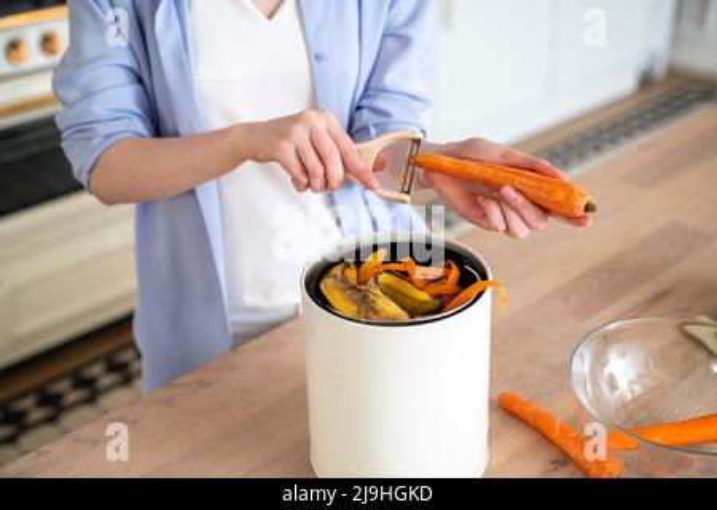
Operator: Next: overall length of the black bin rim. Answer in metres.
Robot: Around 0.17 m.
